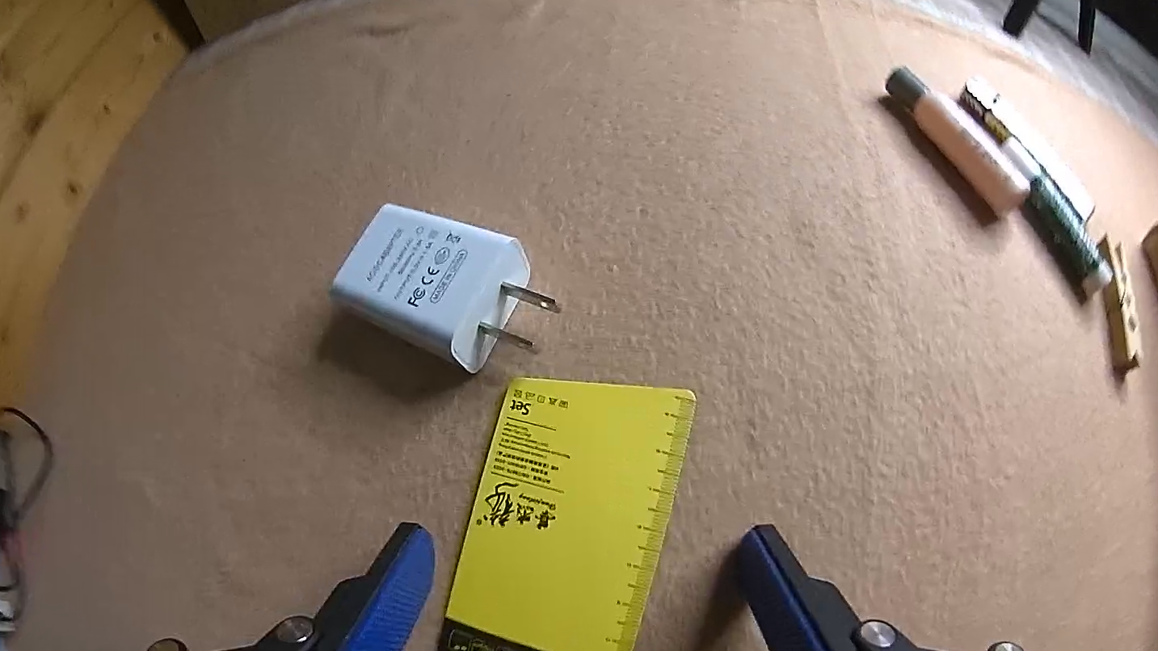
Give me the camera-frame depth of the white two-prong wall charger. 11.9 centimeters.
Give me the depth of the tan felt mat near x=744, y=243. 13.7 centimeters.
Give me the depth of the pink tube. 12.5 centimeters.
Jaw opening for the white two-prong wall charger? 3.5 centimeters.
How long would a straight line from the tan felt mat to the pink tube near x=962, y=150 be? 10.1 centimeters.
